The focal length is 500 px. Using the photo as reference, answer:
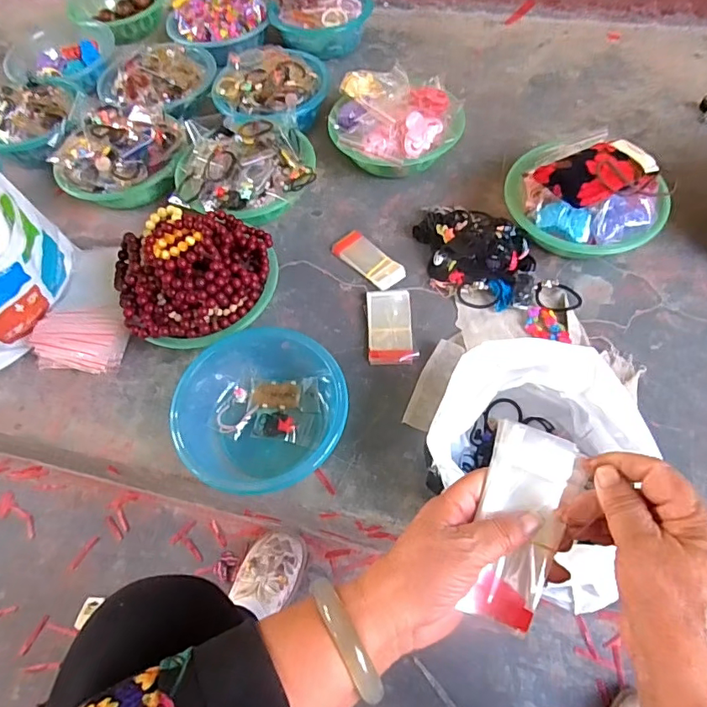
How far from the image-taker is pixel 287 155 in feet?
2.864

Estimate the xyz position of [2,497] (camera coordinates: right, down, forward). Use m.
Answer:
(-0.622, 0.256, 0.877)

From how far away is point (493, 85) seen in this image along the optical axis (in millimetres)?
1067

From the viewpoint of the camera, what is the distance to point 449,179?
93.0cm

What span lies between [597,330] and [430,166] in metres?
0.415

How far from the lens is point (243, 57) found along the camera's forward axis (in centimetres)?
101.9

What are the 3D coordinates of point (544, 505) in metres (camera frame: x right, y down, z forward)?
(0.124, 0.099, 0.323)

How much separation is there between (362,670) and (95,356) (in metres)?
0.630

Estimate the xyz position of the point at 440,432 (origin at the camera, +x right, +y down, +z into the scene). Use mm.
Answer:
(98, 90, 563)

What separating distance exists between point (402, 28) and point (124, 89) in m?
0.647

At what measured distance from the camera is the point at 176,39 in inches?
42.84

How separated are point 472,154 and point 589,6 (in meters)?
0.545

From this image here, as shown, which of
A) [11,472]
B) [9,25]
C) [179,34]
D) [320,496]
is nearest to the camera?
[320,496]

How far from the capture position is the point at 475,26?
119.3 centimetres

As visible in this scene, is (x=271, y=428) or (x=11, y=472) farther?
(x=11, y=472)

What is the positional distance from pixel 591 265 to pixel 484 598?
0.661m

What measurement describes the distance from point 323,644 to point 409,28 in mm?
1322

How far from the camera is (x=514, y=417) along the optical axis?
0.685 m

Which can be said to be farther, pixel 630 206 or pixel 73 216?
pixel 73 216

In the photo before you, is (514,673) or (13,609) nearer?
(514,673)

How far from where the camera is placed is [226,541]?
809mm

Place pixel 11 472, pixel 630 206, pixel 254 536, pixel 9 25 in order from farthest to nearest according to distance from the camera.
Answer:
pixel 9 25 > pixel 11 472 > pixel 254 536 > pixel 630 206

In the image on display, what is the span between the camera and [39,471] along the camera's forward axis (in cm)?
90.4
